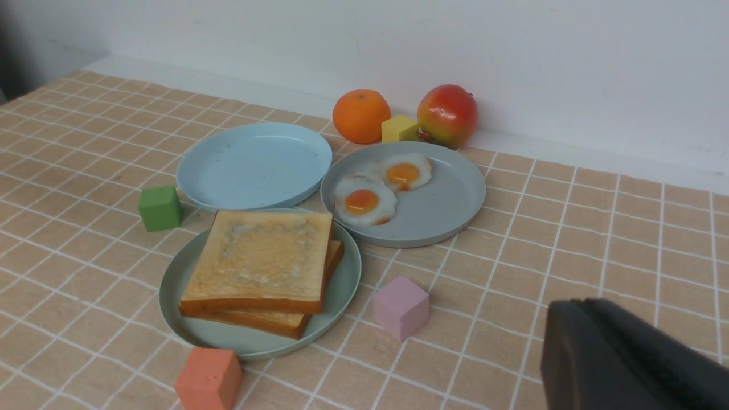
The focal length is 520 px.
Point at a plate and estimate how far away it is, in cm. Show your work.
Position in the image: (436, 209)
Edges: (320, 194), (485, 194)
Size in the image = 485 - 320 = 165 px
Actual size ≈ 18.3 cm
Distance from the camera = focal length × actual size / size in the image = 520 × 18.3 / 165 = 57.7 cm
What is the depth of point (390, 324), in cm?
43.7
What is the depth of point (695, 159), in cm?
60.6
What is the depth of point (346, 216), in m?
0.56
